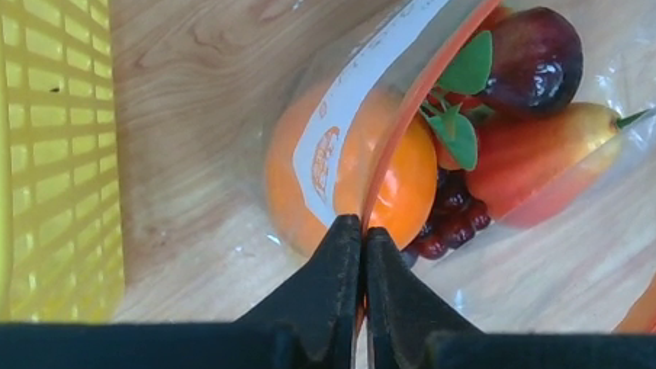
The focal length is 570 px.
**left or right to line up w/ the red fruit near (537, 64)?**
Right.

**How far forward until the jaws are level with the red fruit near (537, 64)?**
~4 inches.

